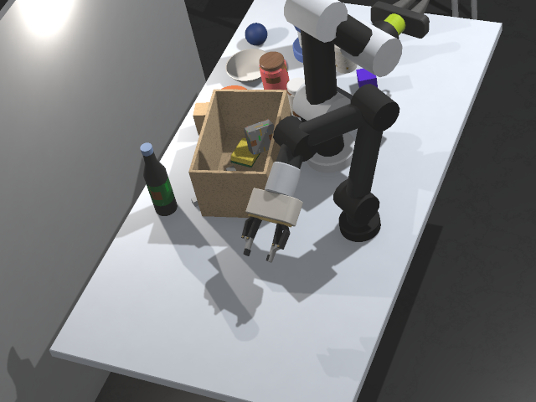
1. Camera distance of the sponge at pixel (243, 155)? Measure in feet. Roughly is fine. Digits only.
11
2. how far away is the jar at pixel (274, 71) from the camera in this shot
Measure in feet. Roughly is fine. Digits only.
11
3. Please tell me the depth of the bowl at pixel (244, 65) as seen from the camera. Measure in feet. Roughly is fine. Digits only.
12
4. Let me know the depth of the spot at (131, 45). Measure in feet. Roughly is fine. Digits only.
12
